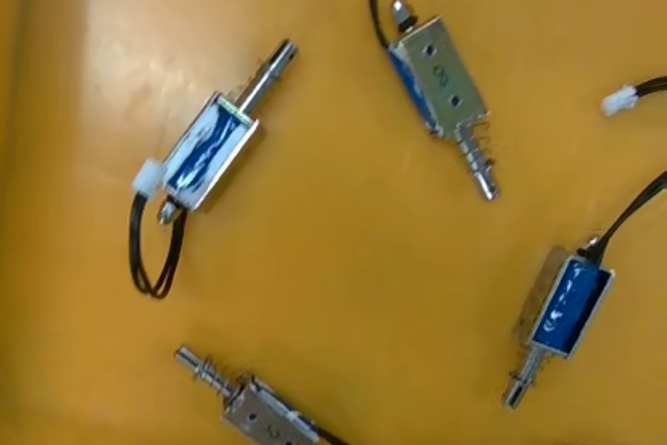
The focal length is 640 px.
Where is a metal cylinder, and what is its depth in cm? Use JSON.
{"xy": [285, 52], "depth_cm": 17.5}
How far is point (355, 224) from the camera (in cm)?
19.6
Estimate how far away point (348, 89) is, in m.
0.185
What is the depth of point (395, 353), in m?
0.207
